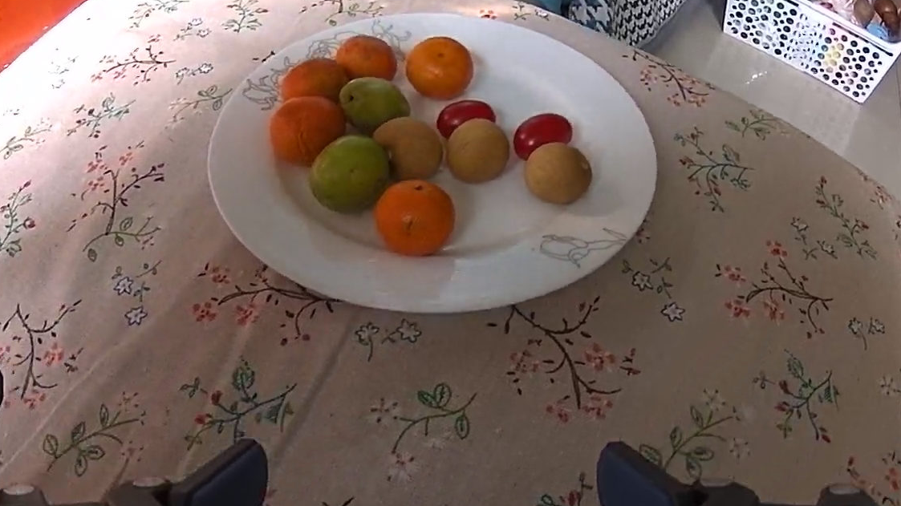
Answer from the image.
Pulling a blind down over this picture from the top, which disappears first: the round orange at pixel 415,216 or the red tomato at pixel 544,130?
The red tomato
If this picture were rotated 90 degrees clockwise, which of the round orange at pixel 415,216 or the red tomato at pixel 544,130 would be further left?
The round orange
